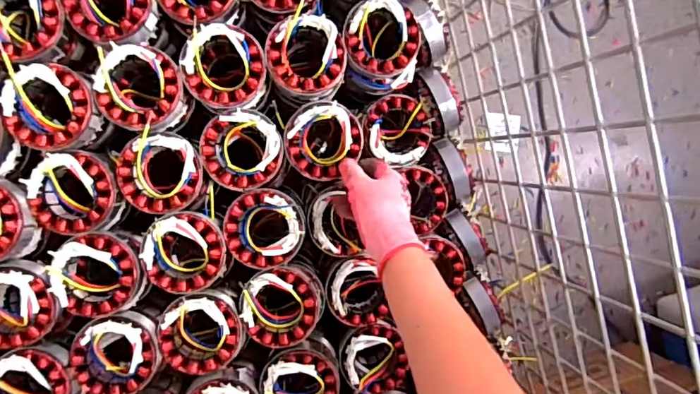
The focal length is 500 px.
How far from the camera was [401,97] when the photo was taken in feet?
2.01

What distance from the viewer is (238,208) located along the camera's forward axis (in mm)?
547

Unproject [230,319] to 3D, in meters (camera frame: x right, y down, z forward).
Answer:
(-0.129, 0.132, 0.538)

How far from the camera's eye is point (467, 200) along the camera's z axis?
0.66 metres

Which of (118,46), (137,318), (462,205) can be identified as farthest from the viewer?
(462,205)

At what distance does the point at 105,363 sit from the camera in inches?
21.44

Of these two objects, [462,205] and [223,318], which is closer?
[223,318]

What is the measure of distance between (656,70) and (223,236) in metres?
1.04

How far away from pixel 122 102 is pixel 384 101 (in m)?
0.29

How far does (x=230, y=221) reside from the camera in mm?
551

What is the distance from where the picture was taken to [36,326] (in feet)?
1.69

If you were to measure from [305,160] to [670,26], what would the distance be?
94.1cm

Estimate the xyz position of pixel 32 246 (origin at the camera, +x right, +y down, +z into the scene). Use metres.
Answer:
(-0.344, 0.054, 0.538)

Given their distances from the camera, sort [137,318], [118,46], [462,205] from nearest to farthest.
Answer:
[118,46]
[137,318]
[462,205]

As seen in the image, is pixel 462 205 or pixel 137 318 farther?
pixel 462 205

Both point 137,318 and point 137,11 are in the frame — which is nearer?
point 137,11

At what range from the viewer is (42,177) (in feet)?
1.68

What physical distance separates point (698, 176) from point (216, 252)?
104.6cm

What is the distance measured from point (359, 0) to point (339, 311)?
36.0cm

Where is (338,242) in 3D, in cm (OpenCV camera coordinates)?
(-1.4, 5.6, 61.3)

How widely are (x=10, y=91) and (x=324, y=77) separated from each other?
12.43 inches

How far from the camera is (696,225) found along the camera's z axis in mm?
1073

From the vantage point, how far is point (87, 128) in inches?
20.32
